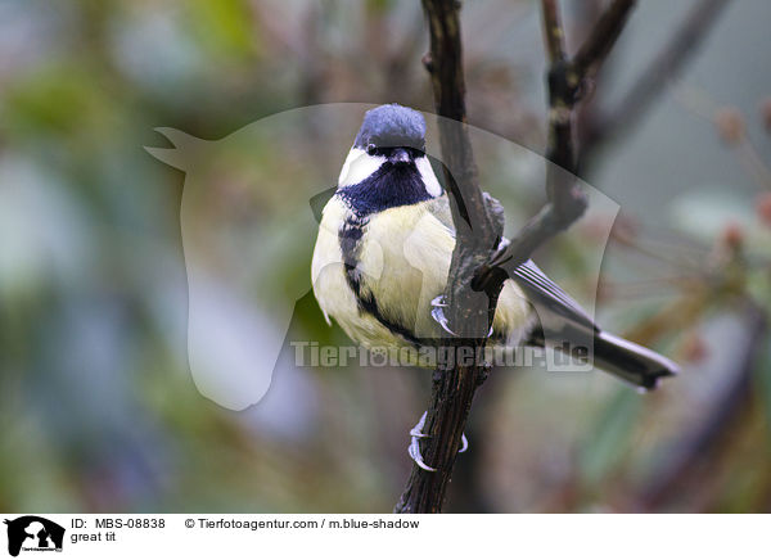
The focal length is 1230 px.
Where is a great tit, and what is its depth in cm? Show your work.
Pixel: (416, 256)
Opposite edges: (332, 197), (653, 387)
Size in the image = sqrt((653 - 332)**2 + (387 - 197)**2) = 373 px
True size ~ 11.7 cm
Depth = focal length * true size / size in the image = 1230 * 11.7 / 373 = 38.6 cm
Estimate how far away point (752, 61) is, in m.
0.565
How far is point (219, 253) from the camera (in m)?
0.566
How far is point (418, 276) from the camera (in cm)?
39.0
